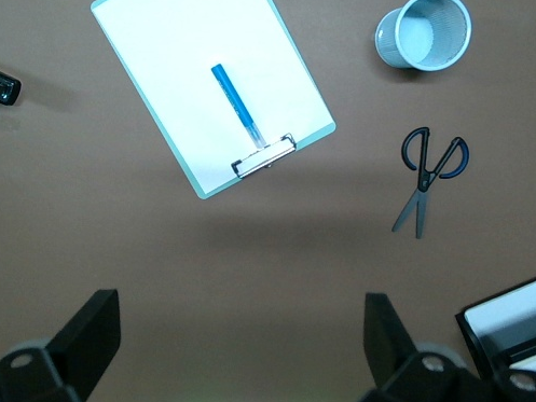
Input: Distance the end effector must still advance to come level with the blue marker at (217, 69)? No need to be exact.
Output: 42 cm
Input: Give the lateral move that would center the gripper on the blue marker. No need to be exact.
Output: Left: 6 cm
